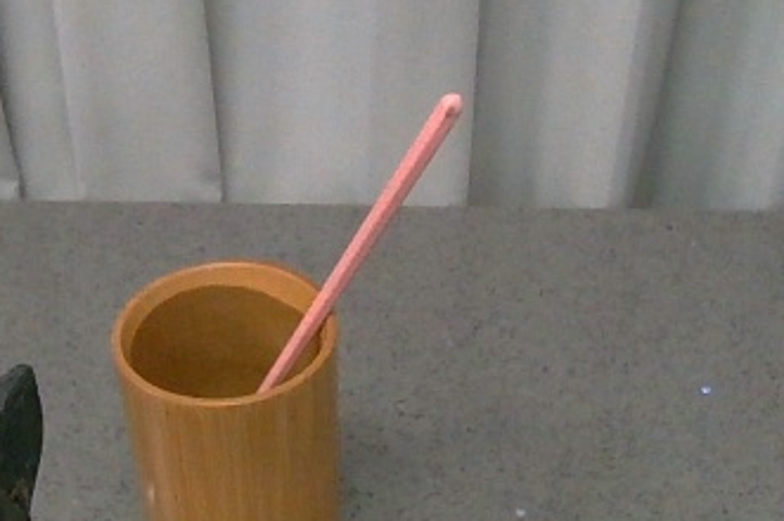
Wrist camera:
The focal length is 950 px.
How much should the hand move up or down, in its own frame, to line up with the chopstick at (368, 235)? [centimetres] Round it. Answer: down by 10 cm
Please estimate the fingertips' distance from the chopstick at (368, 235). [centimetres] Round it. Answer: about 20 cm
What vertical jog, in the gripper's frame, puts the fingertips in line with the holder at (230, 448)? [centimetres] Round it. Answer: down by 17 cm
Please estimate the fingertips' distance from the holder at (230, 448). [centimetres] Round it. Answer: about 23 cm
